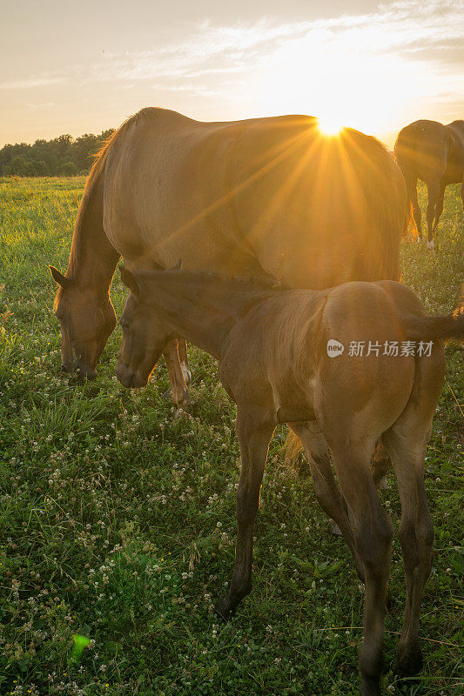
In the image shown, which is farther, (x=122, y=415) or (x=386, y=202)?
(x=122, y=415)

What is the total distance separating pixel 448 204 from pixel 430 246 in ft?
23.2

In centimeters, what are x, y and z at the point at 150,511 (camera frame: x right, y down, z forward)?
(-60, 119, 352)

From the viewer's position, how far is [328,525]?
11.4 ft

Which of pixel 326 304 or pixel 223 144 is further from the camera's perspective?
pixel 223 144

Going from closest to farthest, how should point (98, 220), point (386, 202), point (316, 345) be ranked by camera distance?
point (316, 345), point (386, 202), point (98, 220)

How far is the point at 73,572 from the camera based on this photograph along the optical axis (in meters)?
2.99

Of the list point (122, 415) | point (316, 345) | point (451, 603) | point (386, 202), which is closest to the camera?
point (316, 345)

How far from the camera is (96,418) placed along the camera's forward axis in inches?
179

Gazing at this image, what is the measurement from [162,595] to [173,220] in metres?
2.73

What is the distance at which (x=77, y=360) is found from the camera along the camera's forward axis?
520 cm

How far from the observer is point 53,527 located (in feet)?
10.6

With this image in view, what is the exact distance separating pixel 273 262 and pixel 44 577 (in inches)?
97.5

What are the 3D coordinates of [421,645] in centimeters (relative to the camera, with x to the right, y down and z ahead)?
(101, 158, 257)

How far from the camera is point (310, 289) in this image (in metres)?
3.10

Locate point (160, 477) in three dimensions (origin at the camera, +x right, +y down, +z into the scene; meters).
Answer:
(-0.57, 1.04, 3.90)

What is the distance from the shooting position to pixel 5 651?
7.97 ft

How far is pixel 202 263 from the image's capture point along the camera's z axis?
3.86 m

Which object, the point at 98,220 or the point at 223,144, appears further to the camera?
the point at 98,220

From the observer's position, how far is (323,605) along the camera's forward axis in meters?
2.91

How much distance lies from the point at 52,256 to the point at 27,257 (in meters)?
0.47

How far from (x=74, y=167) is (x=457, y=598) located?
66250 mm

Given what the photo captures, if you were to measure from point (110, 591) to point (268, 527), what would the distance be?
1149 millimetres
